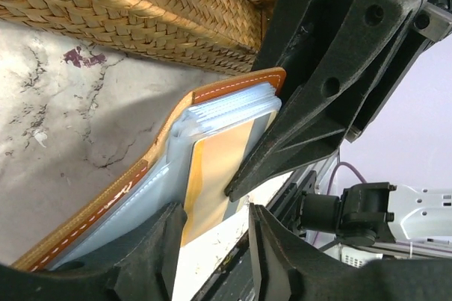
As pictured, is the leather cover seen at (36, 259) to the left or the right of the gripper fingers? Left
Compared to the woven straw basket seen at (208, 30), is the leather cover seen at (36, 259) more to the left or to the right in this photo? Left
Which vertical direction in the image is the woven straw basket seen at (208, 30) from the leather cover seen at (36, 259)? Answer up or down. Up
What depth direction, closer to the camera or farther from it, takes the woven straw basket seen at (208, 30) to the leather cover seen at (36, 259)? Closer
